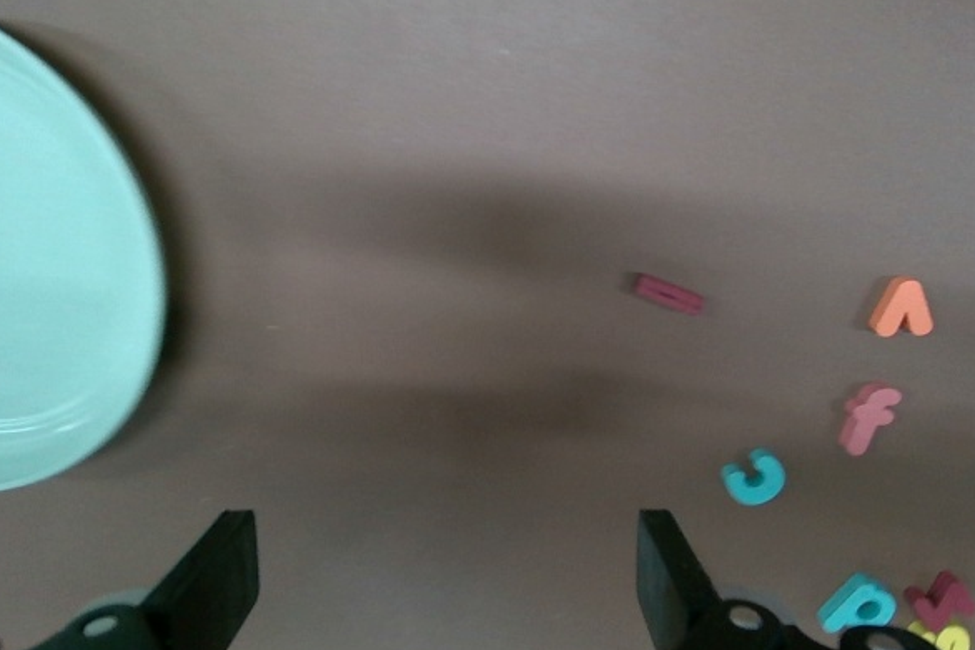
Q: Do you know how far the fingertips are from the mint-green plate at (57, 260)? In inches, please. No need to be exact.
A: 8 in.
